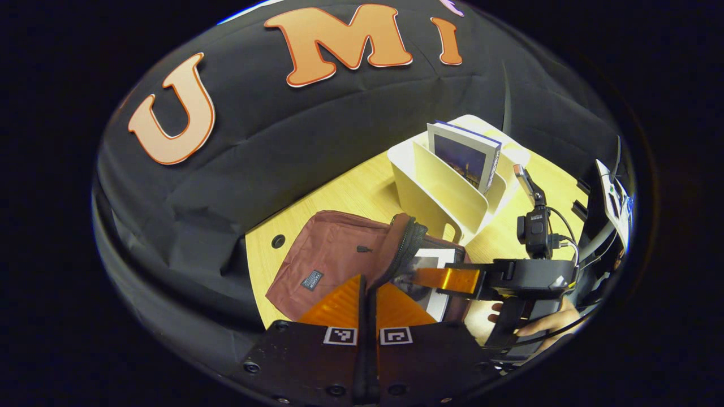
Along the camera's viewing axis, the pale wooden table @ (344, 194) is 21 in out.
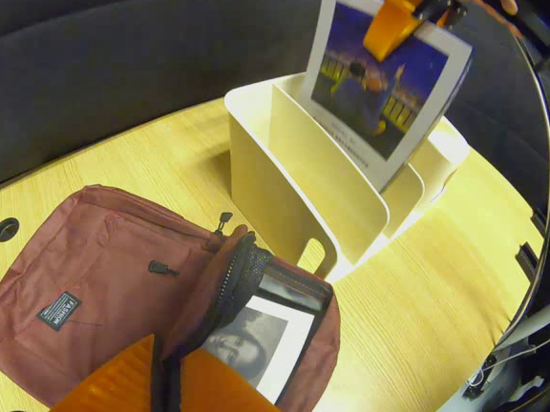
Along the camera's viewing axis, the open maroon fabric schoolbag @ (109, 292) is 9 in out.
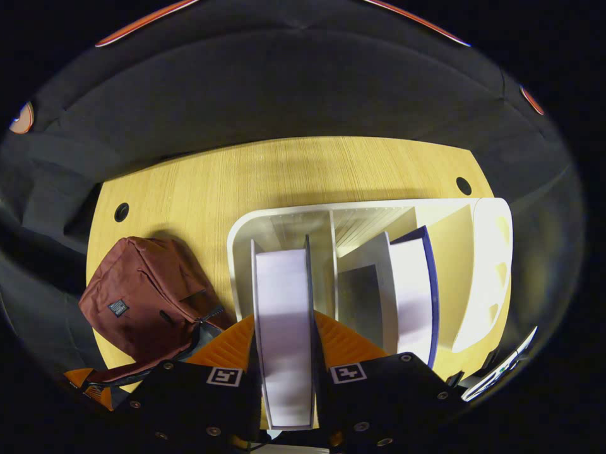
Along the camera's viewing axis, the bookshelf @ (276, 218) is 7 in out.
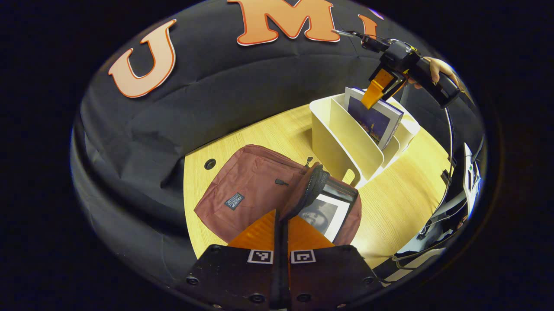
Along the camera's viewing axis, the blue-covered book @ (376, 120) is 9 in out.
